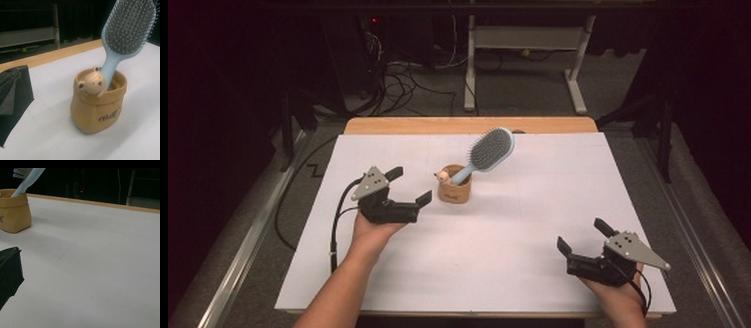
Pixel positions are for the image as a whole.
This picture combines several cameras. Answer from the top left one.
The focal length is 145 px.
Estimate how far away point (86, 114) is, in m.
0.200
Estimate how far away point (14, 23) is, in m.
1.506
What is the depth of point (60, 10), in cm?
198.6
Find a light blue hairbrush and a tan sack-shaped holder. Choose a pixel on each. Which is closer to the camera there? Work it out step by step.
Light blue hairbrush: at (128, 31), depth: about 22.1 cm
Tan sack-shaped holder: at (98, 107), depth: about 19.1 cm
Compare the depths: 19.1 < 22.1
Closer: tan sack-shaped holder
